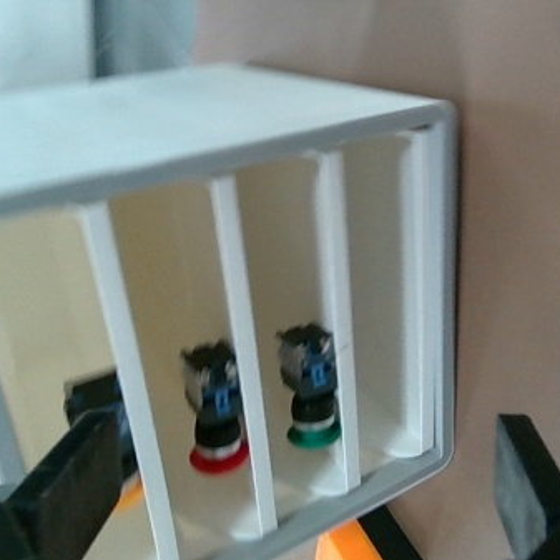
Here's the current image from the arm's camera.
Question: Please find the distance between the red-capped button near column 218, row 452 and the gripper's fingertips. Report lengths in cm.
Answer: 26.7 centimeters

